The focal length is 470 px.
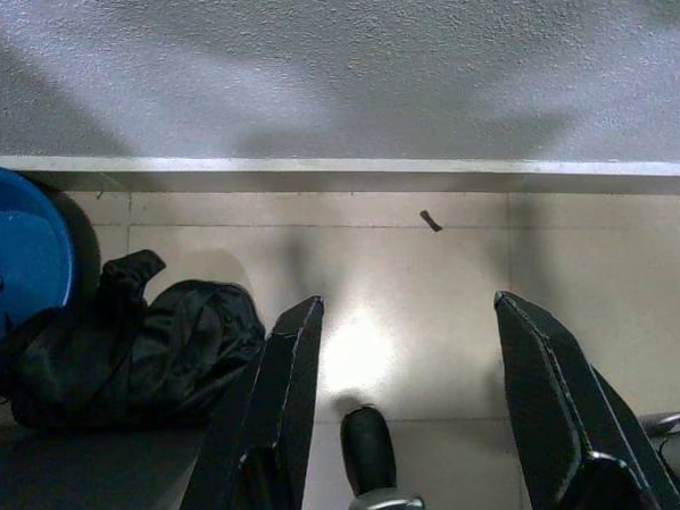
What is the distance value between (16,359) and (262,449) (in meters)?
0.569

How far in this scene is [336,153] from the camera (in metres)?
0.581

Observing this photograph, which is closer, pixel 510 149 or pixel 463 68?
pixel 463 68

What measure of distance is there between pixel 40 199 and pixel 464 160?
0.542 m

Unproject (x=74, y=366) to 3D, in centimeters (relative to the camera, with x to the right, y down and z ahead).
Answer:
(-30.1, 12.7, 53.3)

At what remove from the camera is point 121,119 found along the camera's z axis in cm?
48.6

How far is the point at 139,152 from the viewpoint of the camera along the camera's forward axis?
1.902ft

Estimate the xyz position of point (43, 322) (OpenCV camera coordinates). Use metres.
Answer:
(-0.337, 0.076, 0.535)

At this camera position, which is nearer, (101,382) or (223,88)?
(223,88)

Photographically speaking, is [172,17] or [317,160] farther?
[317,160]

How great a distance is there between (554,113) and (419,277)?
1.018ft

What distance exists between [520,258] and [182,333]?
50.5 cm

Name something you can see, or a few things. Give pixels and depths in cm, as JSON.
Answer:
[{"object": "skirting", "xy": [348, 169], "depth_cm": 60.8}]

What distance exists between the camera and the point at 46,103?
1.486ft

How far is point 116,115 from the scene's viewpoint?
0.474 meters

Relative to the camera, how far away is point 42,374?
0.517 m

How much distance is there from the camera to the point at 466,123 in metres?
0.492

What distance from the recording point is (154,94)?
43.3 cm
